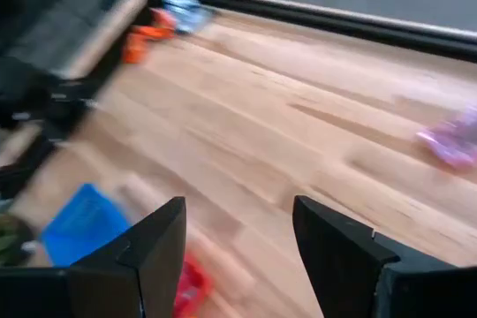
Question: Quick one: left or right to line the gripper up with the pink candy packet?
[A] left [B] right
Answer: B

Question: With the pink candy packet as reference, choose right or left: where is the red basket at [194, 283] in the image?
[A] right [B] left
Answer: B

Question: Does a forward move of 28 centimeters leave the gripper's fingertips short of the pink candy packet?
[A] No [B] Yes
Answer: A

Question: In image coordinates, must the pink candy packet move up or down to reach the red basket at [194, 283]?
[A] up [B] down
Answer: B

